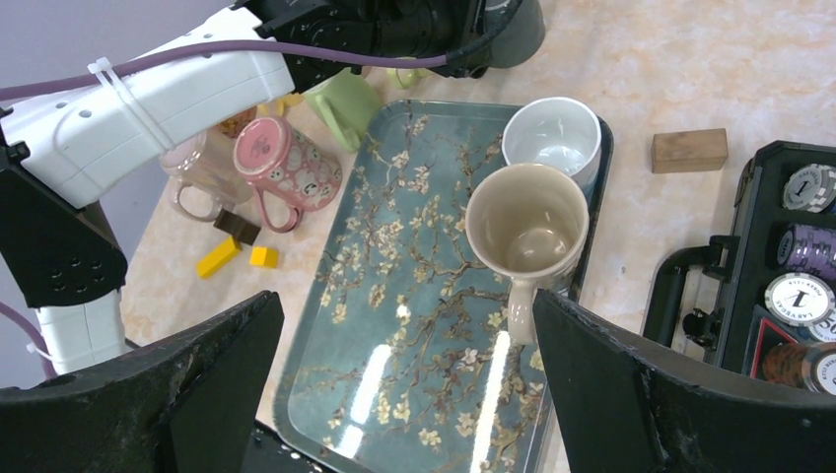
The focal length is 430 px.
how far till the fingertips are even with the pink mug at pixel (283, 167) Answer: 12.0 in
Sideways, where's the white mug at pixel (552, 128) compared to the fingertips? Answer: Right 5.5 in
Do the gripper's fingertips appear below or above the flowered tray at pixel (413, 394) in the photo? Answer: Above
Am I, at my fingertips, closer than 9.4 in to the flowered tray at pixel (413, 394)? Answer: No
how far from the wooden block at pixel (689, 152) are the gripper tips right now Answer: 14.8 in
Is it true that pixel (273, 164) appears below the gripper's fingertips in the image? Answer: No
